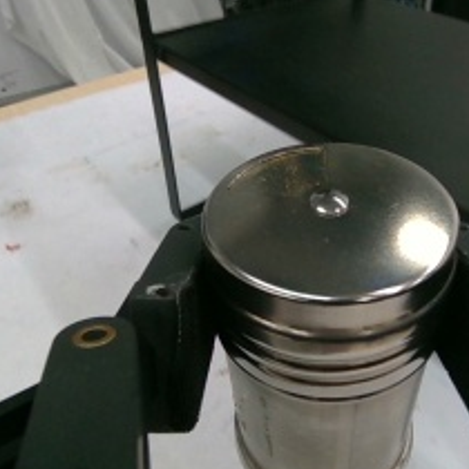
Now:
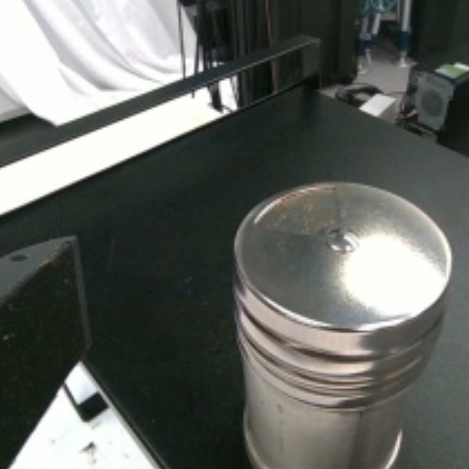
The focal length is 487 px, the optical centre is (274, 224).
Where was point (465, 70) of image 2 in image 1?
out of view
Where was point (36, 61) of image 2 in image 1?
[83, 39]
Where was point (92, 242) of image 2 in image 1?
[222, 47]
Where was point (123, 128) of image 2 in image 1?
hidden
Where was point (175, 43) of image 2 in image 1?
hidden
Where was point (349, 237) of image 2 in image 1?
moved
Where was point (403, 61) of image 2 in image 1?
hidden
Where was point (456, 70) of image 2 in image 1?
out of view
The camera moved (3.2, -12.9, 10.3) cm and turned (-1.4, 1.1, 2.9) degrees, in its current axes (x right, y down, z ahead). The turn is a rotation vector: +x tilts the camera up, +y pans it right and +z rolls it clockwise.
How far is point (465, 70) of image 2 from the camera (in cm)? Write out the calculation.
In image 1: out of view, so can't triangulate
Estimated depth ≈ 142.6 cm
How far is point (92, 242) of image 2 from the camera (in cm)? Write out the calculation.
In image 1: (222, 47)
Lens distortion: small
With the camera's turn undone = (222, 47) rotated by (1.4, -1.1, -2.9) degrees = (203, 36)
Disparity in y = 36 - 242 = -206 px
Pixels from centre = 36 - 224 = -188 px
Depth = (focal length · move down - pixels from centre · move ahead) / disparity = (487 · (-12.9) - (-188) · 10.3) / (-206) = (-6282.3 - (-1936.4)) / (-206) = -4345.9 / (-206) = 21.1 cm
